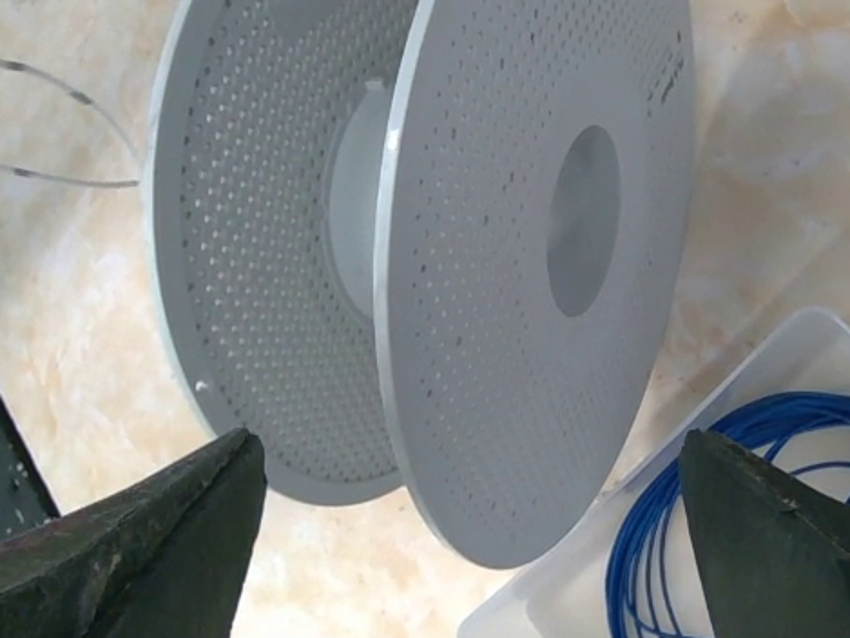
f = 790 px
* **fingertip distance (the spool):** 2.0 inches
